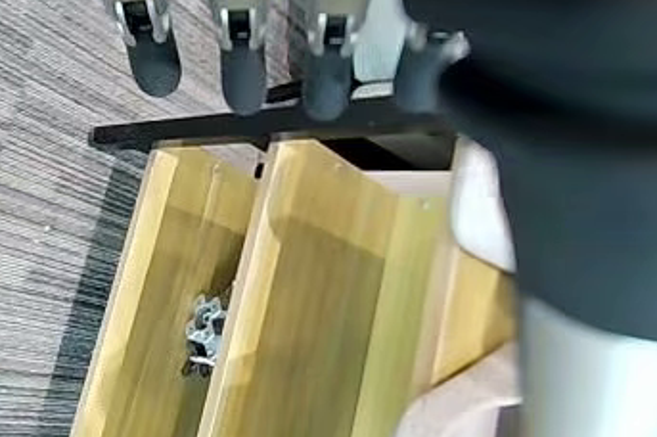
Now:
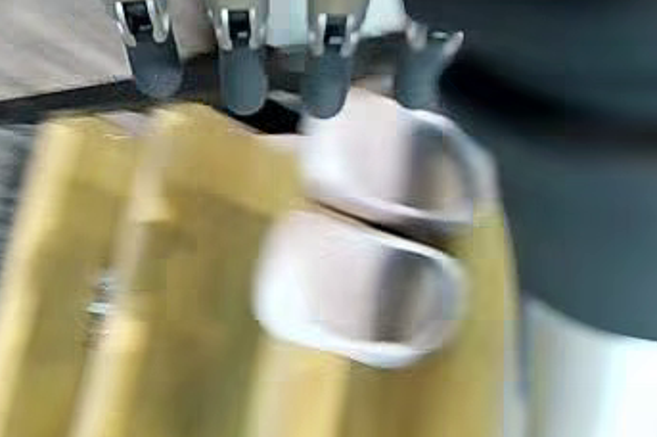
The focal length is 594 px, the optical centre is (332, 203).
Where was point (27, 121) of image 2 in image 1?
[130, 147]
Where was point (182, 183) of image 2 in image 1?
[289, 215]
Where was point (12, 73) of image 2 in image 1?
[117, 101]
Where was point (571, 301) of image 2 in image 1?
on the gripper
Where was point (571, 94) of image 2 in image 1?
on the gripper
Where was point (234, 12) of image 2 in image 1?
on the gripper
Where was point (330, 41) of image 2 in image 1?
on the gripper
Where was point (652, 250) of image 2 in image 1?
on the gripper
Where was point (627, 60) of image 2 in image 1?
on the gripper
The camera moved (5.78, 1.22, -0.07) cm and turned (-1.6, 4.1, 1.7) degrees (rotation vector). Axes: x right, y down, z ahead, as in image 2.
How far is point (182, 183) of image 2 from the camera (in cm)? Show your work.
Same point in image 1: (289, 215)
Lens distortion: small
Without the rotation = (289, 215) rotated by (1.6, -4.1, -1.7) degrees = (246, 200)
Shift in x = 246 - 182 = 64 px
Pixels from centre = 246 - 332 = -86 px
Depth = (focal length * move right - pixels from centre * move ahead) / shift = (594 * 5.78 - (-86) * (-0.07)) / 64 = (3433.32 - 6.02) / 64 = 3427.3 / 64 = 53.6 cm
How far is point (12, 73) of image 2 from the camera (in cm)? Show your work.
Same point in image 1: (117, 101)
Lens distortion: small
Without the rotation = (117, 101) rotated by (1.6, -4.1, -1.7) degrees = (63, 88)
Shift in x = 63 - 12 = 51 px
Pixels from centre = 63 - 332 = -269 px
Depth = (focal length * move right - pixels from centre * move ahead) / shift = (594 * 5.78 - (-269) * (-0.07)) / 51 = (3433.32 - 18.83) / 51 = 3414.49 / 51 = 67.0 cm
